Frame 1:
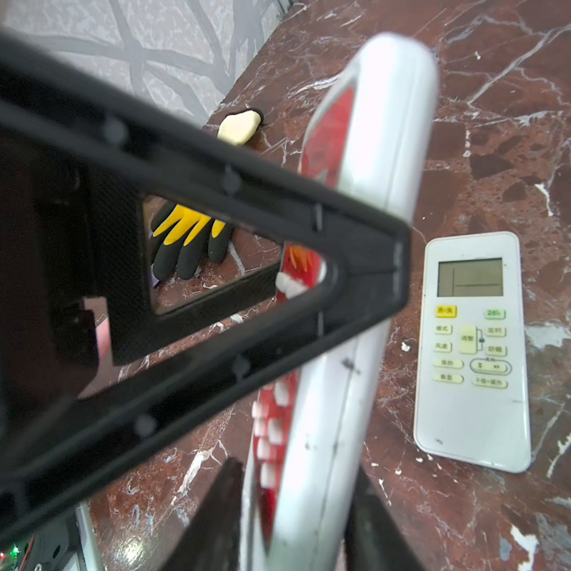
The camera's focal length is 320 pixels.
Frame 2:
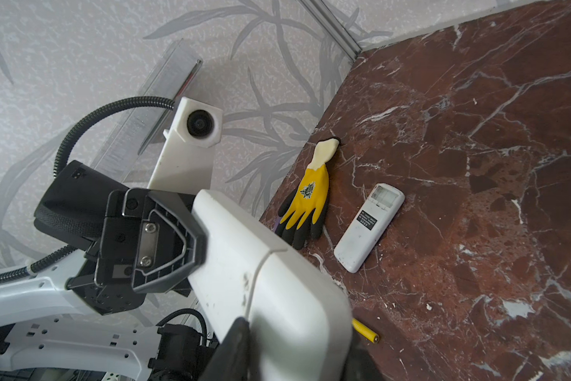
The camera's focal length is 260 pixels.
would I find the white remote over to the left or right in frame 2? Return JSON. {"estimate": "right"}
